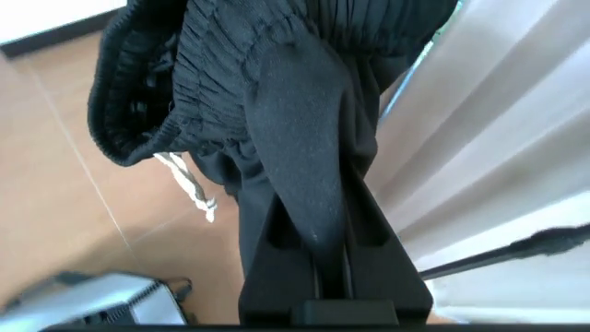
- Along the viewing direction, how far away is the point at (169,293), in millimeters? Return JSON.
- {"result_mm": 829}
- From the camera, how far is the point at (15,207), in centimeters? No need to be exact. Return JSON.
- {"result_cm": 109}
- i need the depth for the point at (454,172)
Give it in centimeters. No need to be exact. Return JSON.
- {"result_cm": 74}
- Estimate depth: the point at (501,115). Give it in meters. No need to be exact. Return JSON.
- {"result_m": 0.55}
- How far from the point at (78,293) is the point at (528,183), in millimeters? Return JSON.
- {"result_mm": 1131}
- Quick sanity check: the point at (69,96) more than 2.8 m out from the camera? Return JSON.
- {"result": false}
